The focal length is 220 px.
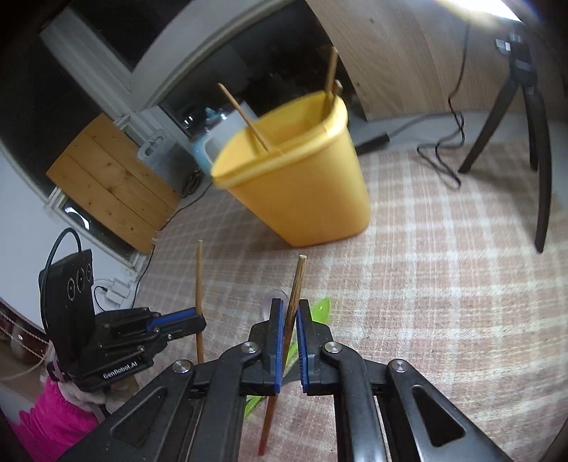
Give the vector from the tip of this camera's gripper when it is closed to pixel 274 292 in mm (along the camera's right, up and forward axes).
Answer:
(-15, -20, 138)

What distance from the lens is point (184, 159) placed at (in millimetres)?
697

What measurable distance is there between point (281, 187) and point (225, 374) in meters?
0.159

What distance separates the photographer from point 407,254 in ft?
0.670

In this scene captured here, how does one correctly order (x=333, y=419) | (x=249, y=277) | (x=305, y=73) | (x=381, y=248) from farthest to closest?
(x=305, y=73) → (x=249, y=277) → (x=381, y=248) → (x=333, y=419)

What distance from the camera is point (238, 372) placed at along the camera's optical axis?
65 millimetres

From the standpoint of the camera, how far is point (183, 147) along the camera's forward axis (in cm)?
68.7

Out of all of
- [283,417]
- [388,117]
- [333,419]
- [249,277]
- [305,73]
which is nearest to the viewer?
[333,419]

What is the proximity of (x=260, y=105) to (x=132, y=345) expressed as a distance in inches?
25.13

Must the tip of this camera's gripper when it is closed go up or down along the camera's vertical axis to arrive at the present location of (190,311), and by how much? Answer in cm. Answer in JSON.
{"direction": "down", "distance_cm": 2.6}

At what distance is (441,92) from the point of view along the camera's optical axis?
0.831ft

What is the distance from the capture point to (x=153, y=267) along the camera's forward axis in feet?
1.700

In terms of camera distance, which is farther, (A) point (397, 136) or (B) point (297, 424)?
(A) point (397, 136)

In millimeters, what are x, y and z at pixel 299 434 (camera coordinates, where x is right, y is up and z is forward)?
(13, -183, 154)

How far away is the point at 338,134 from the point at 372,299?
154 mm

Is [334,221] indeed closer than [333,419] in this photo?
No

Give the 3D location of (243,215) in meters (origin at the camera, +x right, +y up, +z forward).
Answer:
(-0.079, 0.059, 0.401)

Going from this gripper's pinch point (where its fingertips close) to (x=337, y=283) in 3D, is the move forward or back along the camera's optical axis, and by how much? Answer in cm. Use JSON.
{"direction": "forward", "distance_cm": 10.2}

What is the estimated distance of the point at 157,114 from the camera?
56.8cm

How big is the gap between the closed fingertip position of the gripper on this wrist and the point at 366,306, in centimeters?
10.8

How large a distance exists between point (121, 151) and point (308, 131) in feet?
2.056

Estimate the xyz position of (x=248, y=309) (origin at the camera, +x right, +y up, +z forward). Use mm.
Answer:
(-50, -82, 276)

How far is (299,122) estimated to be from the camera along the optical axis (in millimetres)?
229

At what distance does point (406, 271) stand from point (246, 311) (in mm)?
200

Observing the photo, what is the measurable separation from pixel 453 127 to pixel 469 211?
201mm

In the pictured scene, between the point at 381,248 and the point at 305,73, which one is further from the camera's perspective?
the point at 305,73

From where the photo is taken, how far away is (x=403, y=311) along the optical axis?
0.177 meters
